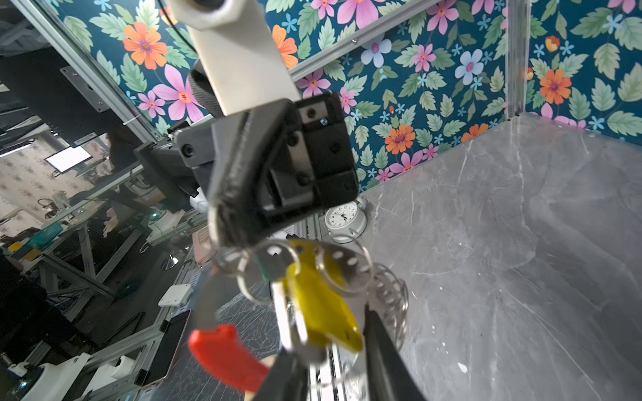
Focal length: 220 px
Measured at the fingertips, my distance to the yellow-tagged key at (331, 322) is 2.0 centimetres.
